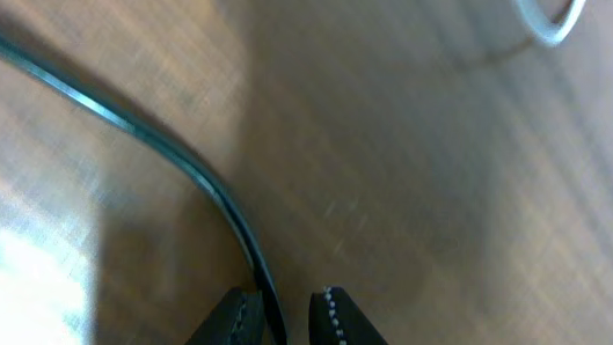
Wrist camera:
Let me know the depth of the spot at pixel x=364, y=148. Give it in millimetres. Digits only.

110

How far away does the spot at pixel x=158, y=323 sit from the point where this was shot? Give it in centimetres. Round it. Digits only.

9

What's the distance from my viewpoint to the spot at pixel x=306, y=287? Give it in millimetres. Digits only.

104

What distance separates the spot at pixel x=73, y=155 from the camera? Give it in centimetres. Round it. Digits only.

8

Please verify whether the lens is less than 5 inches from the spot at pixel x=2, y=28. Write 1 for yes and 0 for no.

1

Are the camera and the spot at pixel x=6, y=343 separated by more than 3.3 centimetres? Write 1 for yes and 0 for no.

1

